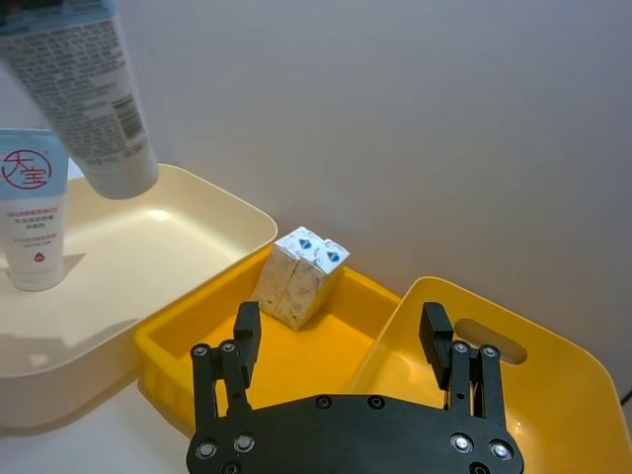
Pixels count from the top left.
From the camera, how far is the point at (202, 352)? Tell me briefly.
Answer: In this image, the depth of the point at (202, 352) is roughly 14.5 cm.
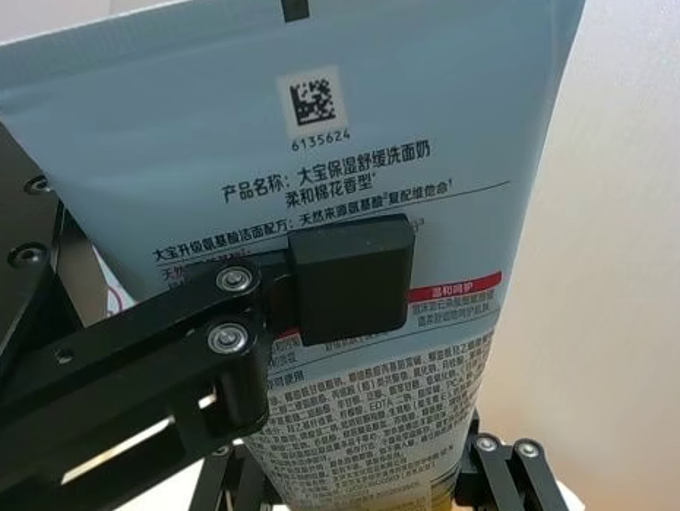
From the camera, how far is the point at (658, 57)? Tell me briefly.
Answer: In this image, the depth of the point at (658, 57) is roughly 33.1 cm.
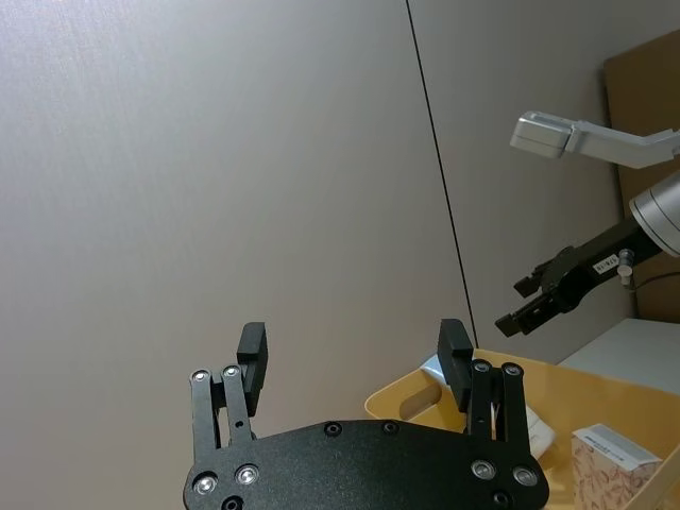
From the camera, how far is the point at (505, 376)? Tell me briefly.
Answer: In this image, the depth of the point at (505, 376) is roughly 15.6 cm.
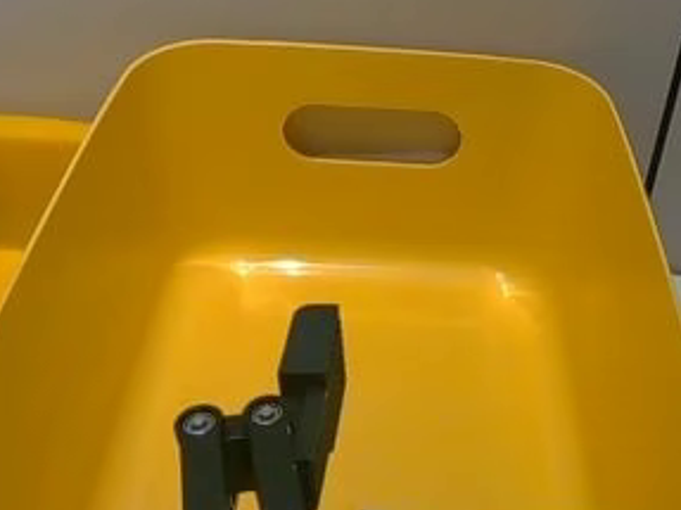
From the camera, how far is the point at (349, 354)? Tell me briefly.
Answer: In this image, the depth of the point at (349, 354) is roughly 43.1 cm.
